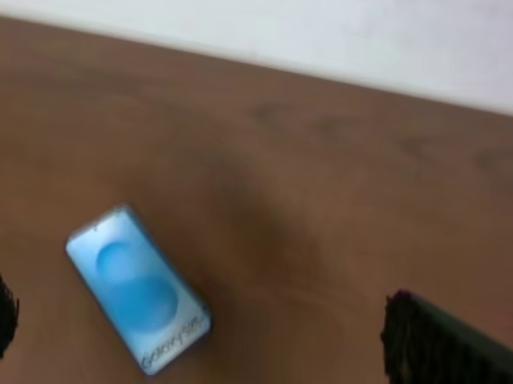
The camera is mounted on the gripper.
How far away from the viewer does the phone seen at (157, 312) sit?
Roughly 15 in from the viewpoint.

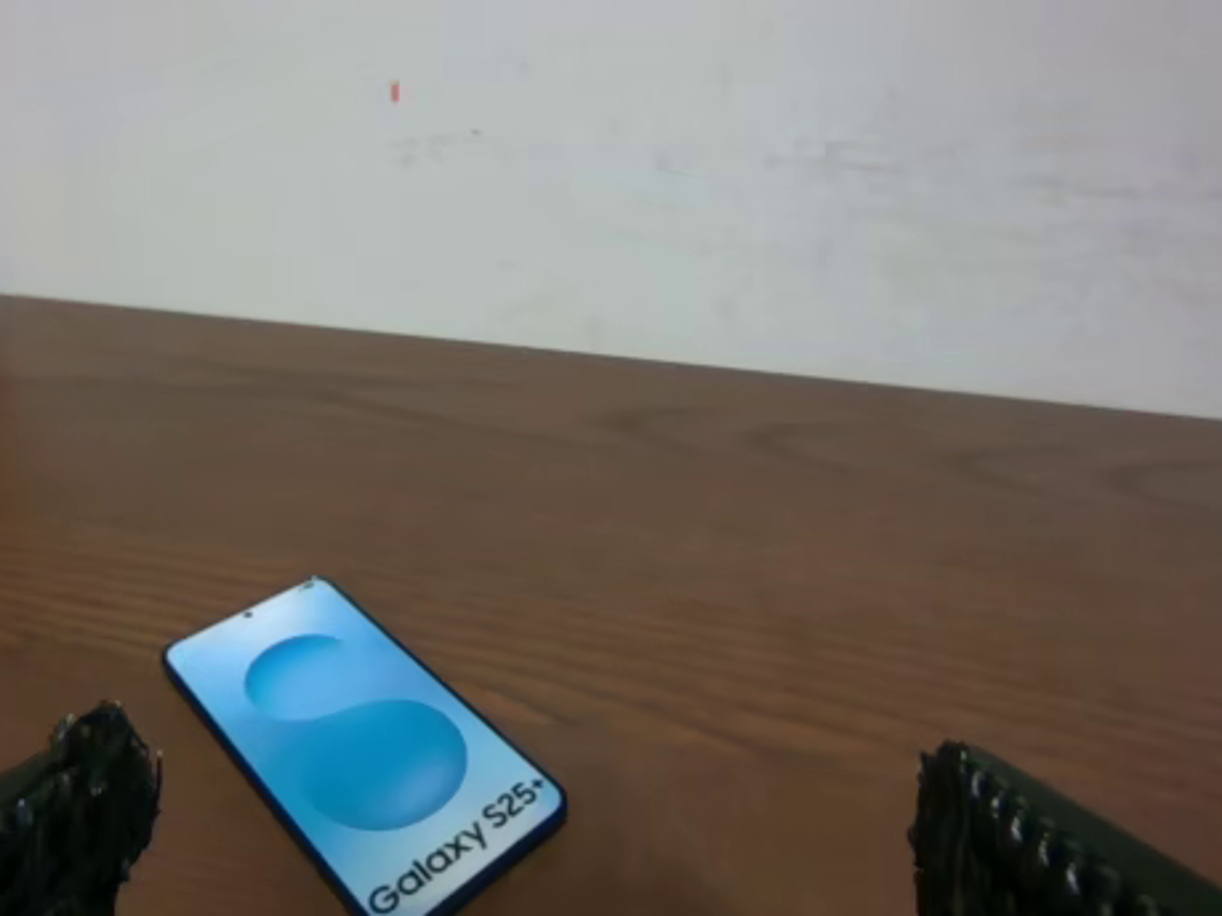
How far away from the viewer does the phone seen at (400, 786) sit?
Roughly 11 in from the viewpoint.

